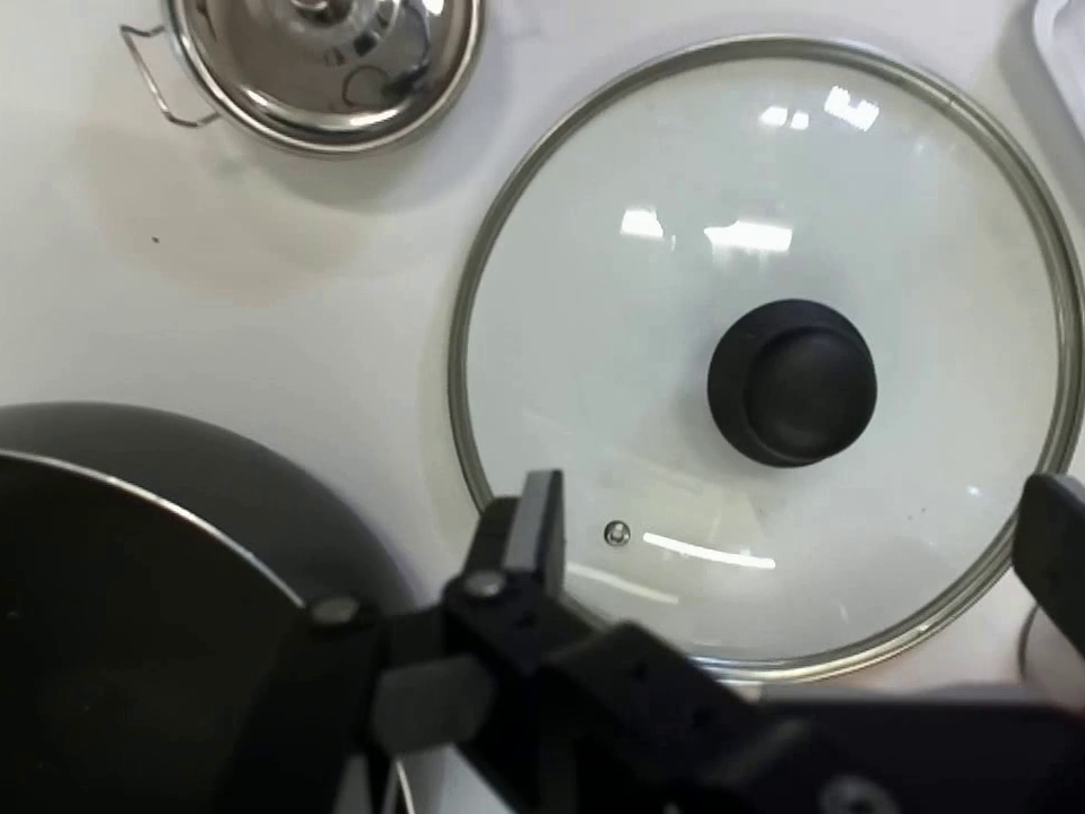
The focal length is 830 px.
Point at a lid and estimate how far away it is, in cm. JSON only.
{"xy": [607, 361], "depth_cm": 32.7}
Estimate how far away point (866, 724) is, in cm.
9.2
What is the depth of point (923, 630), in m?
0.351
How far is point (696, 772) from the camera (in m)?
0.078
